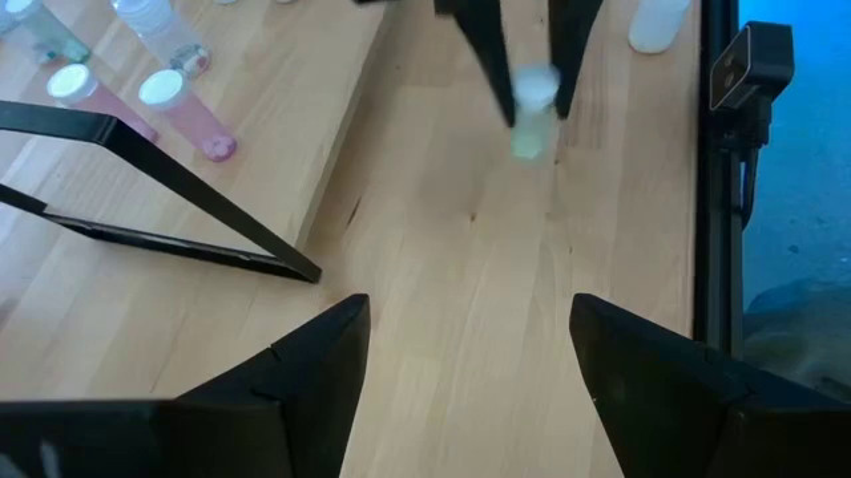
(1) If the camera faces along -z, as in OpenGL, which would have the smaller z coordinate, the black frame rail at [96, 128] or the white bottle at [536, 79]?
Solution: the white bottle
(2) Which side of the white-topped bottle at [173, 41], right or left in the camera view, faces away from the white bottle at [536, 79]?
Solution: left
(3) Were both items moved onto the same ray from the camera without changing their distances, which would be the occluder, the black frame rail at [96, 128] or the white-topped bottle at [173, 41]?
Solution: the black frame rail
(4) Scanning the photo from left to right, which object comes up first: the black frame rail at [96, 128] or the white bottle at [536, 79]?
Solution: the black frame rail
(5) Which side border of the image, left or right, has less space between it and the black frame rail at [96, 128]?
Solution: left
